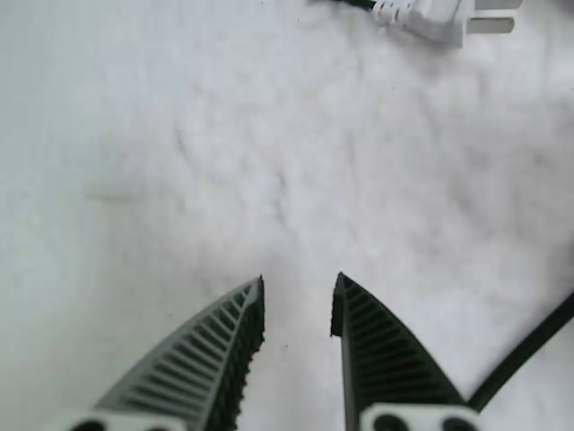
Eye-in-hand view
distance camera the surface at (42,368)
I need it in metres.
0.178 metres

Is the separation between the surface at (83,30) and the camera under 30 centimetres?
yes

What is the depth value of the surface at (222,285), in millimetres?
159 millimetres

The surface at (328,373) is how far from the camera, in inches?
5.8 inches

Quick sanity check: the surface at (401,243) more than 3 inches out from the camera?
yes

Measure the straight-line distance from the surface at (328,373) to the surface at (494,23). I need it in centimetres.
13.2 centimetres

